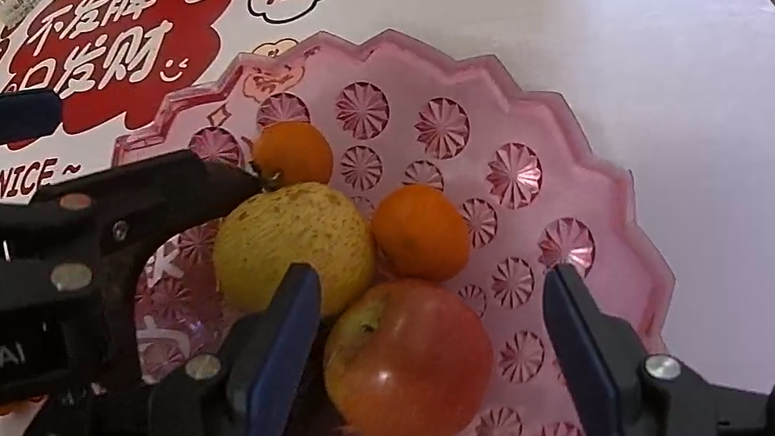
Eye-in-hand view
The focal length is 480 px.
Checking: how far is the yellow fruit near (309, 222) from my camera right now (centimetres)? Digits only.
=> 18.5
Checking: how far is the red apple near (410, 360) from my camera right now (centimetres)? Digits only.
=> 15.7
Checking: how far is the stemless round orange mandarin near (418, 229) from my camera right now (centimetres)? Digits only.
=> 19.3
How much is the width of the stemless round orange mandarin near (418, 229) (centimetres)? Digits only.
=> 3.5
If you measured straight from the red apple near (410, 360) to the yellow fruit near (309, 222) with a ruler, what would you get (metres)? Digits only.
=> 0.067
